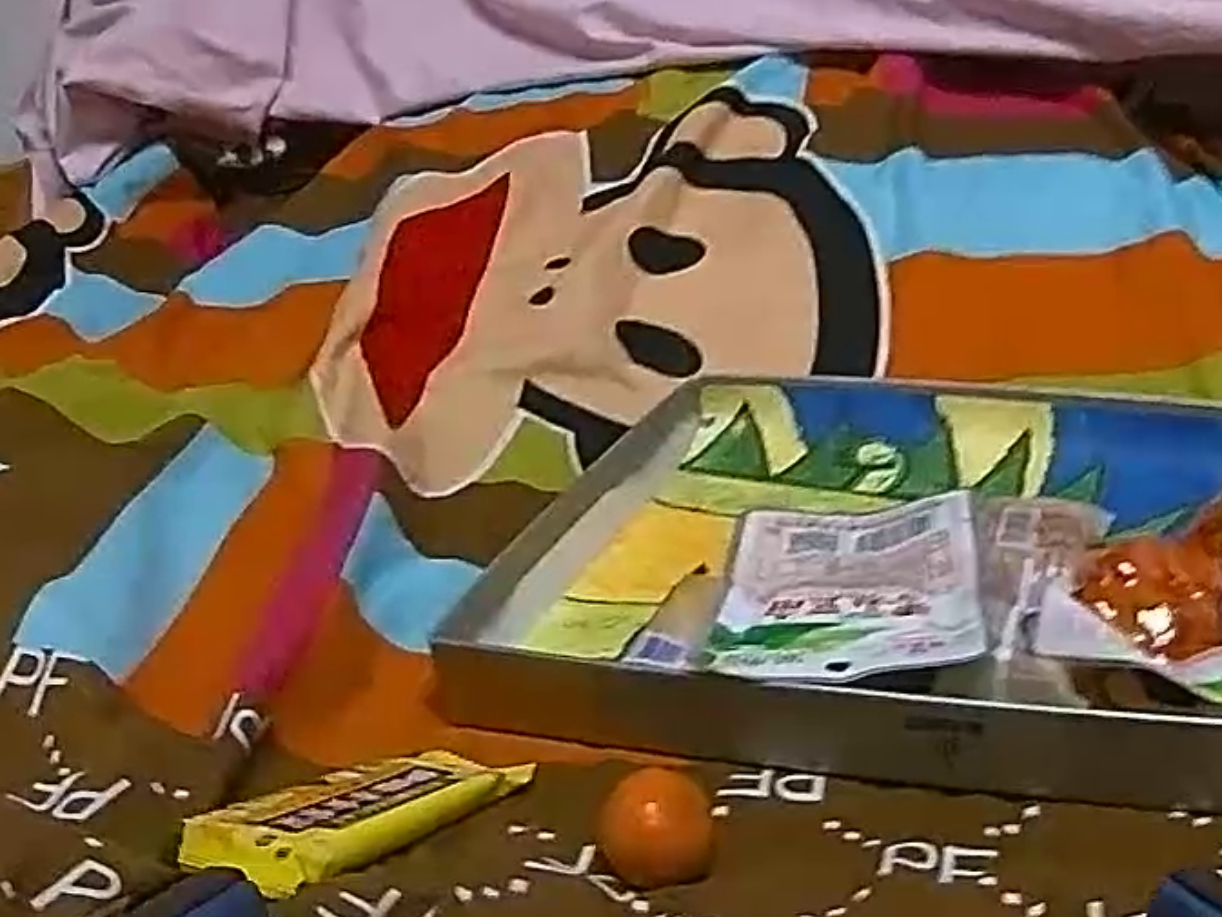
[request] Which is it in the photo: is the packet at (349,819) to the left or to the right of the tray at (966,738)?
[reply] left
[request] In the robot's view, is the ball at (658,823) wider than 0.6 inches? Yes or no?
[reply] Yes.
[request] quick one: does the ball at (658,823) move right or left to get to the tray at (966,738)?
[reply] right
